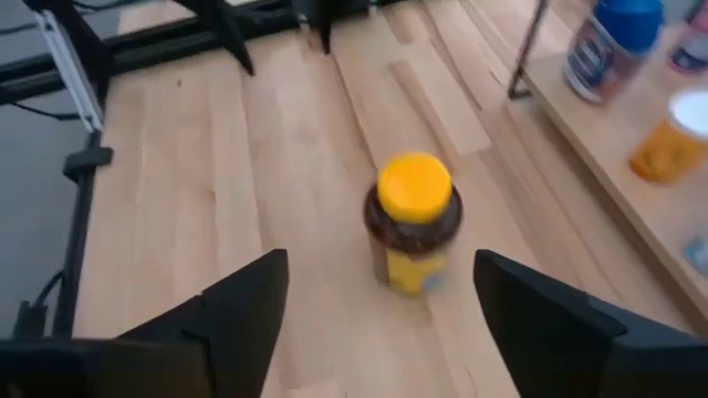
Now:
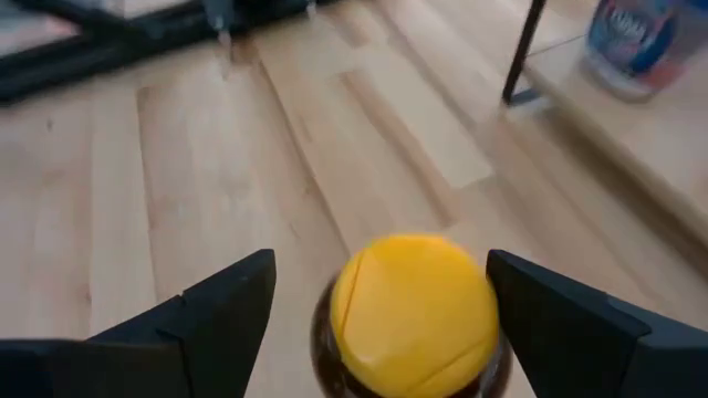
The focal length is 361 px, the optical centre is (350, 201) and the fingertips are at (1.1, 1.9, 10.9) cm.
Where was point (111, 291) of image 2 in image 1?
[227, 195]
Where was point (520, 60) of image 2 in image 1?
[521, 65]
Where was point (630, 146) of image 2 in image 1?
[580, 136]
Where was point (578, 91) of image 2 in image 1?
[556, 93]
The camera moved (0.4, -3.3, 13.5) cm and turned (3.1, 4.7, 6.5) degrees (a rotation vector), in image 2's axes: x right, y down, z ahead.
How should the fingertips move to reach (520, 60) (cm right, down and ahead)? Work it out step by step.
Same point in image 1: (521, 65)
Lens distortion: small
Corrected for the turn = (521, 65) rotated by (-3.1, -4.7, -6.5) degrees = (469, 75)
Shift in x = 469 - 520 = -51 px
Pixels from centre = 469 - 350 = 119 px
Depth = (focal length · move right - pixels from centre · move ahead) / shift = (361 · 0.4 - 119 · 13.5) / (-51) = (144.4 - 1606.5) / (-51) = -1462.1 / (-51) = 28.7 cm
Right of the camera ≈ 13.7 cm
Down from the camera ≈ -11.4 cm
From the fingertips = (right, down, depth) - fingertips = (13.7, -11.4, 28.7) - (1.1, 1.9, 10.9) = (12.6, -13.3, 17.8) cm
Between the fingers? no
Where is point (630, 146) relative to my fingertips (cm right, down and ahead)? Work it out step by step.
Same point in image 1: (580, 136)
Lens distortion: small
Corrected for the turn = (580, 136) rotated by (-3.1, -4.7, -6.5) degrees = (531, 136)
Shift in x = 531 - 630 = -99 px
Pixels from centre = 531 - 350 = 181 px
Depth = (focal length · move right - pixels from centre · move ahead) / shift = (361 · 0.4 - 181 · 13.5) / (-99) = (144.4 - 2443.5) / (-99) = -2299.1 / (-99) = 23.2 cm
Right of the camera ≈ 18.2 cm
Down from the camera ≈ -3.6 cm
From the fingertips = (right, down, depth) - fingertips = (18.2, -3.6, 23.2) - (1.1, 1.9, 10.9) = (17.1, -5.5, 12.3) cm
Between the fingers? no
